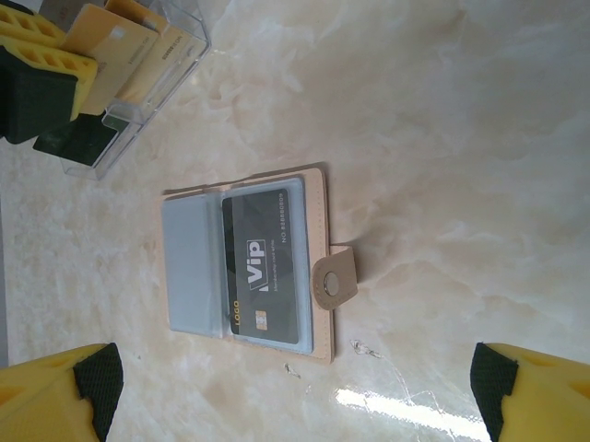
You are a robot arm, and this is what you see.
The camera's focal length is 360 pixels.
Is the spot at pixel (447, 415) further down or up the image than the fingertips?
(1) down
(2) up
(1)
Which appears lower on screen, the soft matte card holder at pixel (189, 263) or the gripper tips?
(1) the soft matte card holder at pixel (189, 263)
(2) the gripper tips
(2)
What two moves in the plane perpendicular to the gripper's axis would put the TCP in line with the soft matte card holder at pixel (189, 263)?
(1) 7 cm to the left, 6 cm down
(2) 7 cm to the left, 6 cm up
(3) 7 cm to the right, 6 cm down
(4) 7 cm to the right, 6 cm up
(1)
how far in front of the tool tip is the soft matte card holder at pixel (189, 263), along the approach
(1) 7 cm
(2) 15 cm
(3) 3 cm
(2)
